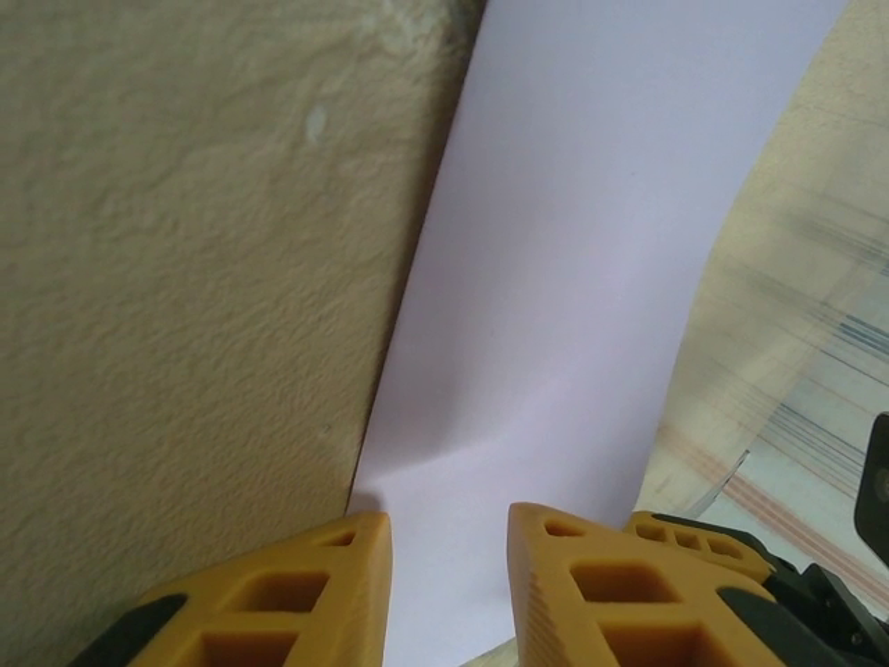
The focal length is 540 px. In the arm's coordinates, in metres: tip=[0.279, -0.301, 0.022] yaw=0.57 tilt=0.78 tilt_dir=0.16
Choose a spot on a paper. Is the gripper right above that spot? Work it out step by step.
Paper: pixel (584, 278)
Where the gripper would land: (415, 498)
Offset right in the picture ≈ 0.039 m
Offset up in the picture ≈ 0.031 m
Picture right, in the arm's axes = (cos(yaw), sin(yaw)) = (cos(0.57), sin(0.57)) = (0.842, 0.540)
Picture up, in the arm's axes = (-sin(yaw), cos(yaw)) = (-0.540, 0.842)
Move = offset right · picture right + offset up · picture up = 0.039 · (0.842, 0.540) + 0.031 · (-0.540, 0.842) = (0.016, 0.047) m
Target = tip + move = (0.279, -0.301) + (0.016, 0.047) = (0.295, -0.254) m
Distance to move = √(0.016² + 0.047²) = 0.050 m
Lined up (within 0.02 m)? 0.050 ≥ 0.02, so no
